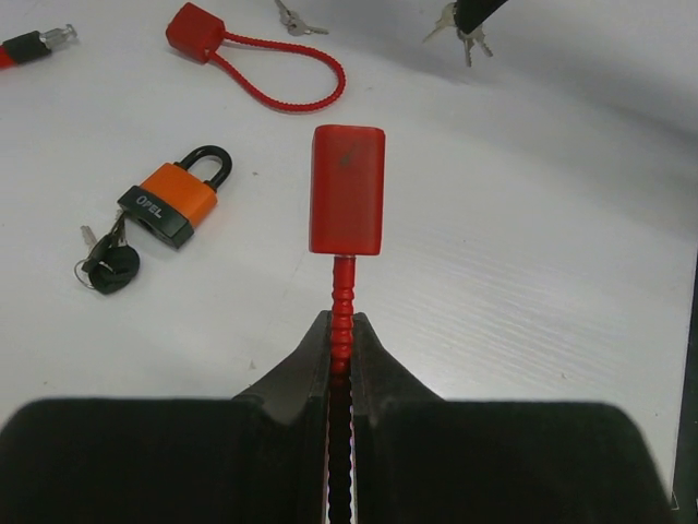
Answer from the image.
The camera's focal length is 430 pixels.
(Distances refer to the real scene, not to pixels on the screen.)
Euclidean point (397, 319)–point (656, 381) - 15.6 centimeters.
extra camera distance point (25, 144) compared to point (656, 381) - 4.5 centimeters.
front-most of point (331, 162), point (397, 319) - Point (331, 162).
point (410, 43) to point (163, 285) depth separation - 7.9 centimeters.
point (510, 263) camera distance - 27.1 centimeters.
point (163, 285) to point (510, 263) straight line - 21.8 centimeters.
